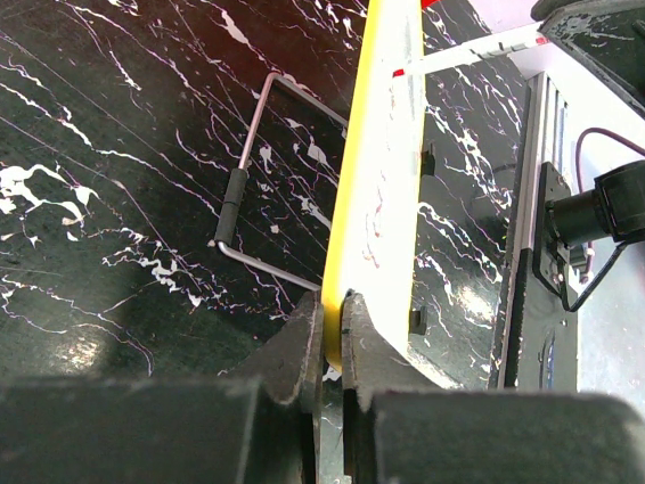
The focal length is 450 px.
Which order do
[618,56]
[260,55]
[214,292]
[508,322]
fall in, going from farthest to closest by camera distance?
[508,322] → [260,55] → [214,292] → [618,56]

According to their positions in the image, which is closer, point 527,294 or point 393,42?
point 393,42

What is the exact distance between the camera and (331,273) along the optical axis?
132 millimetres

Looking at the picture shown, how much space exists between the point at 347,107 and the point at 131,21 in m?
0.178

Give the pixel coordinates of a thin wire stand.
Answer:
(231,204)

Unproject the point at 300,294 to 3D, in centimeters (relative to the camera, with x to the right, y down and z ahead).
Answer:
(-1.5, 3.6, 30.4)

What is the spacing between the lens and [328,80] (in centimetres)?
38.3

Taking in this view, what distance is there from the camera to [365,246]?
0.156m

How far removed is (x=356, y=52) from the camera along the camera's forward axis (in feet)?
1.366

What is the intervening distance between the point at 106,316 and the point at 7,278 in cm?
4.6

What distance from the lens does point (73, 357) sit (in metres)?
0.212

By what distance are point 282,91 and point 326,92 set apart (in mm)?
48

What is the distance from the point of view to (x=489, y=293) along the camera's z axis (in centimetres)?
45.1

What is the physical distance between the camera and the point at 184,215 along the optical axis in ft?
0.875

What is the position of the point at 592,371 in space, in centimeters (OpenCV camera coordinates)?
(34.2, 16.5, 54.5)

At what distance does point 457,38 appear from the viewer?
0.563 m

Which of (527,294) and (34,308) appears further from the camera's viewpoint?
(527,294)

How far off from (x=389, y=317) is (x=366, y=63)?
0.116 metres
